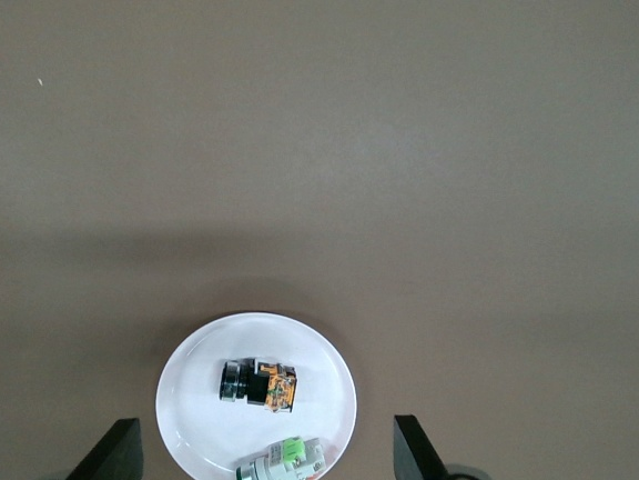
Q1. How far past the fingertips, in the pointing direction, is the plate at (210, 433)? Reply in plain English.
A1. Something like 237 millimetres.

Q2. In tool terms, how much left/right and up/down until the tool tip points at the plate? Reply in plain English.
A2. Jog 69 millimetres to the left and 128 millimetres down.

